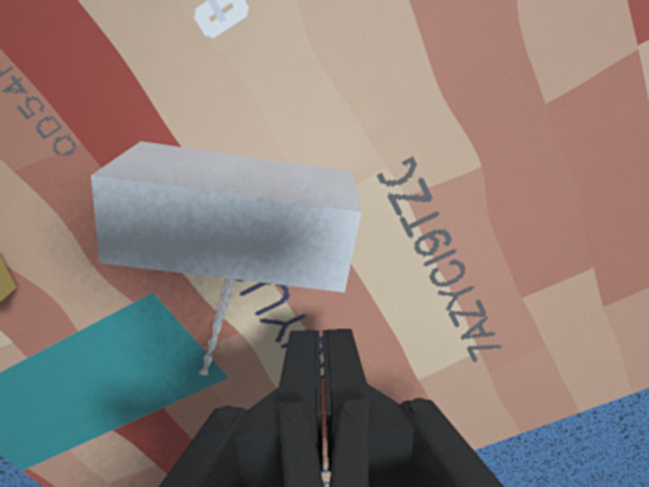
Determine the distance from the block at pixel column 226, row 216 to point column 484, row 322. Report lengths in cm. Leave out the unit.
11.3
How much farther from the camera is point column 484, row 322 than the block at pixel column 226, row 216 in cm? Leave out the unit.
5.9
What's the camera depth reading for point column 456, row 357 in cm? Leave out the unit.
17.7
